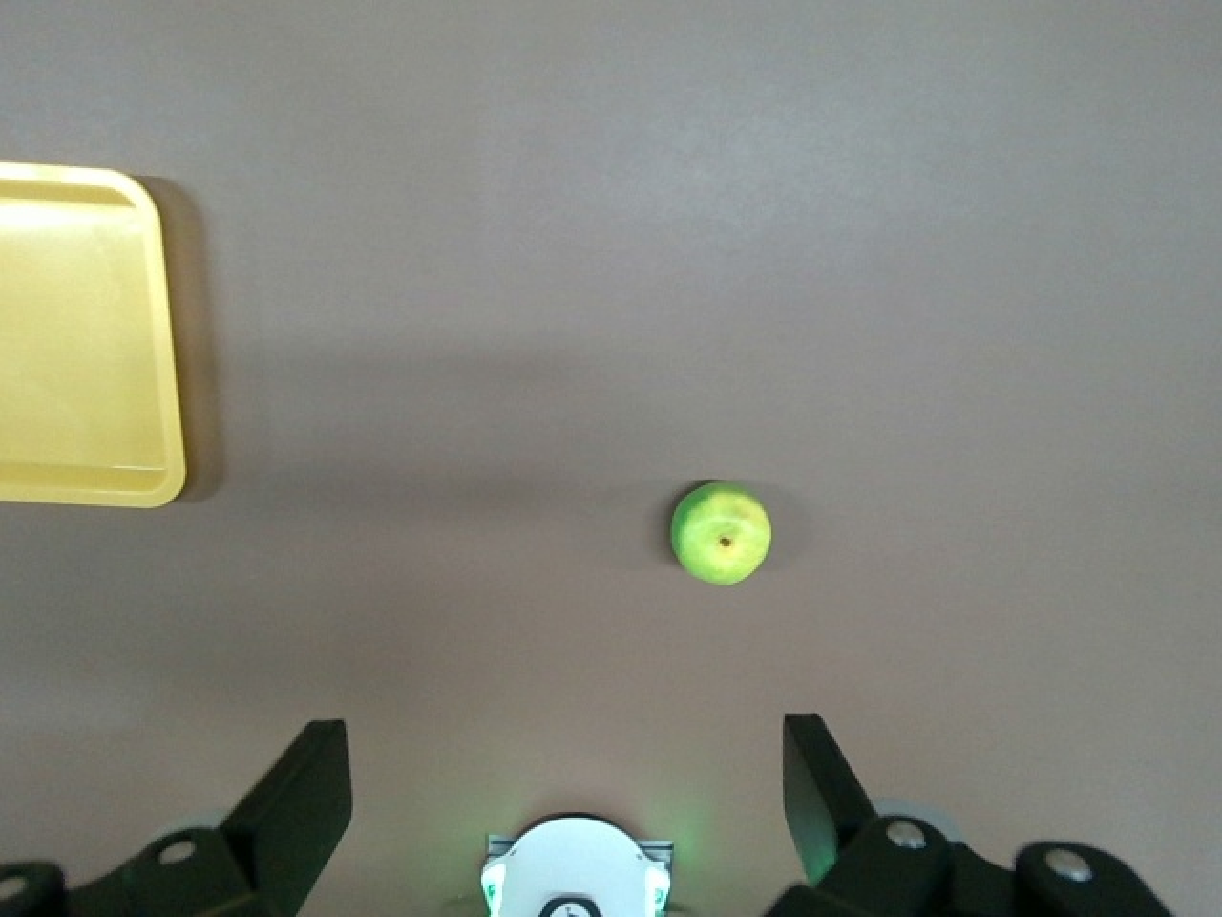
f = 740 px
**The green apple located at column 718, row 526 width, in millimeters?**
80mm

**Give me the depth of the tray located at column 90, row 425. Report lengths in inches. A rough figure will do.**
24in

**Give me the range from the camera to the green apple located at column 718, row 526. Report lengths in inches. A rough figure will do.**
23in

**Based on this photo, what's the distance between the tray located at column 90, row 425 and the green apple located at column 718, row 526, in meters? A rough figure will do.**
0.53m

